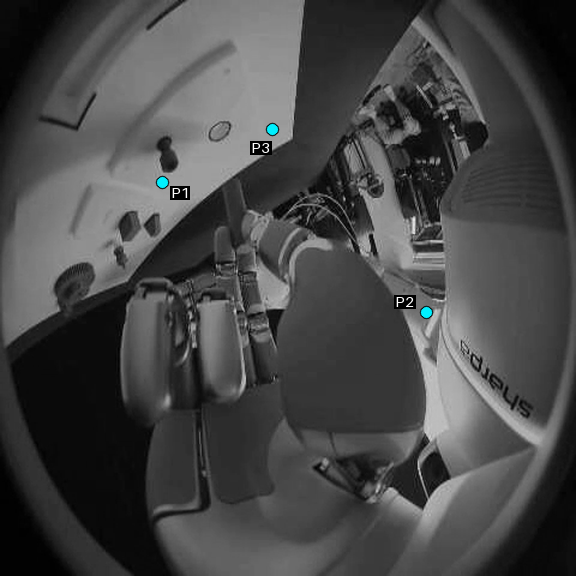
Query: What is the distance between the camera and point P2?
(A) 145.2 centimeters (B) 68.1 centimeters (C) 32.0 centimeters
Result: (C) 32.0 centimeters
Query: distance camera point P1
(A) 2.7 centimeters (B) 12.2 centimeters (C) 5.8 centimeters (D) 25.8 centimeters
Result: (B) 12.2 centimeters
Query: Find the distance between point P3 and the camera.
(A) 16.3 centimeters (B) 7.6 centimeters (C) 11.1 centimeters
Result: (A) 16.3 centimeters
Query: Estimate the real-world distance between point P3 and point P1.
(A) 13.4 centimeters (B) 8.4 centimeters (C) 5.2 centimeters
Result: (A) 13.4 centimeters
